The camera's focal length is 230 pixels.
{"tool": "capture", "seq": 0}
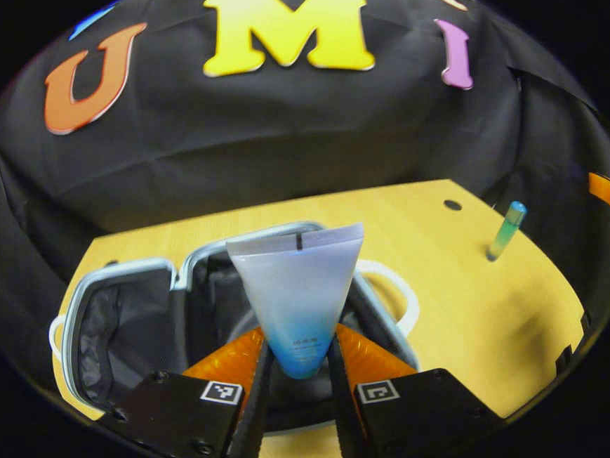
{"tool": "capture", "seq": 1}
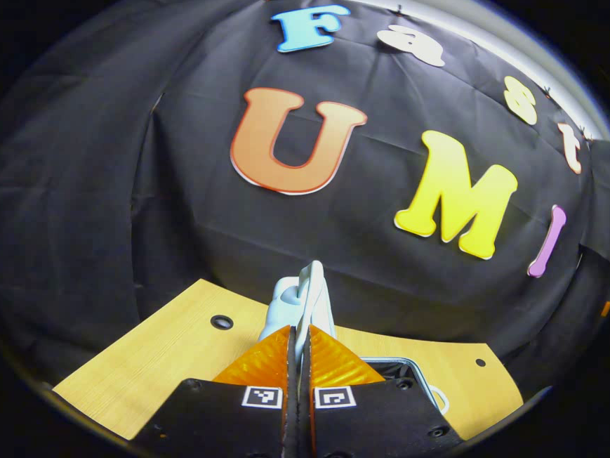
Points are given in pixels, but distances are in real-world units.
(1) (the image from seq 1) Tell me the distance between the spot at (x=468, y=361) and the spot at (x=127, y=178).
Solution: 116.6 centimetres
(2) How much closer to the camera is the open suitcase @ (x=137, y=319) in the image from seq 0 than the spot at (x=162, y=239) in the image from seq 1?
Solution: 34.4 centimetres
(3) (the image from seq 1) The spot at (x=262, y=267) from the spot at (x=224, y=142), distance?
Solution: 36.8 centimetres
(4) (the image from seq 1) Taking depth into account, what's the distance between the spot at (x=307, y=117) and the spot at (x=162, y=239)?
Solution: 54.3 centimetres
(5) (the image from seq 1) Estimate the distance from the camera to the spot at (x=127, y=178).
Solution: 45.7 centimetres
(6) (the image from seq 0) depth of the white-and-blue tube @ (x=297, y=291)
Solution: 7.9 centimetres
